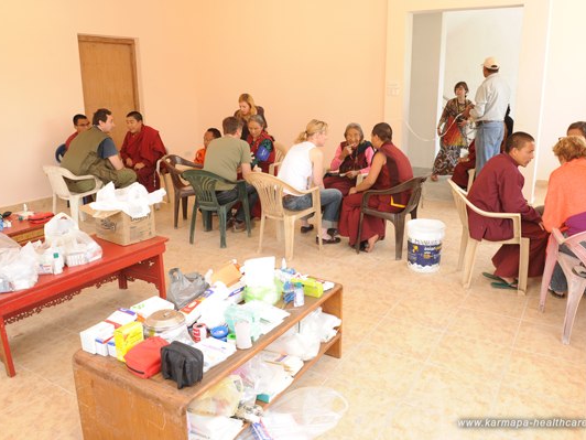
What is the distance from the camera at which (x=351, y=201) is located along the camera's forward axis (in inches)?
169

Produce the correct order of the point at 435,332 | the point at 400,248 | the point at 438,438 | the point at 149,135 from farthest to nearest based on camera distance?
the point at 149,135 > the point at 400,248 > the point at 435,332 > the point at 438,438

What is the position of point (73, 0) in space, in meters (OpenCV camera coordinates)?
(-2.57, -2.56, 6.02)

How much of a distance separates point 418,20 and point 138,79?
418 centimetres

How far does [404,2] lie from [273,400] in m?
5.10

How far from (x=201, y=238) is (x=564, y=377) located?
10.8ft

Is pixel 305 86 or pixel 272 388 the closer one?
pixel 272 388

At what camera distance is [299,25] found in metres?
6.66

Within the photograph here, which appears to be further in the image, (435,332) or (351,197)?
(351,197)

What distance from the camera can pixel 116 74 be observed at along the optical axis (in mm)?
6805

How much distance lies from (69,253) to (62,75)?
12.9ft

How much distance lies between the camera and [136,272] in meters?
3.45

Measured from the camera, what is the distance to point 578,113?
624 centimetres

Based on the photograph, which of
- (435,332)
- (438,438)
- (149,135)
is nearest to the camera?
(438,438)

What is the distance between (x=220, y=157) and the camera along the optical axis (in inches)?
178

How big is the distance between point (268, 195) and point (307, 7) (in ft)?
11.4

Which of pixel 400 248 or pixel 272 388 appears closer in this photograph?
pixel 272 388

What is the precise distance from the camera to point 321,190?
174 inches

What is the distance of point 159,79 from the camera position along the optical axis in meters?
7.25

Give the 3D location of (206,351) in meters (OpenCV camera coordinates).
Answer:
(-0.32, 0.49, 1.91)

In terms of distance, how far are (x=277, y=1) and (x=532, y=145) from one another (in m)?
4.56

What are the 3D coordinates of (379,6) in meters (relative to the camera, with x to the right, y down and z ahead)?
(1.03, -2.55, 6.08)

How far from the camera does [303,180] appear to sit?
425 centimetres
